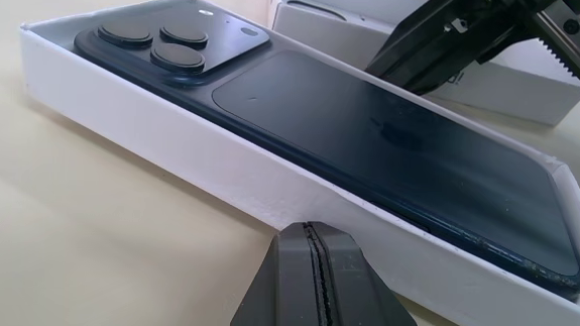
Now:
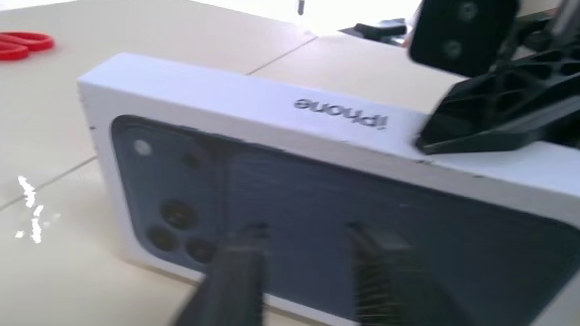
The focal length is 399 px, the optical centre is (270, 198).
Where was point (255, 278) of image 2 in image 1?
on the gripper
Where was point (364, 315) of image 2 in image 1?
on the gripper
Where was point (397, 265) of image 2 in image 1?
on the gripper
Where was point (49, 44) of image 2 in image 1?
out of view
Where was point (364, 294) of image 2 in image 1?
on the gripper
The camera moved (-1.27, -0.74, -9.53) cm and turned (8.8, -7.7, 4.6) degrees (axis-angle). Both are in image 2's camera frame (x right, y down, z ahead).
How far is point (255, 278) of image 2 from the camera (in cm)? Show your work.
Match in image 1: it moves with the camera, so can't triangulate
Depth ≈ 7.0 cm
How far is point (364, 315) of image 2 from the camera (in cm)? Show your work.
Match in image 1: it moves with the camera, so can't triangulate
Depth ≈ 8.3 cm
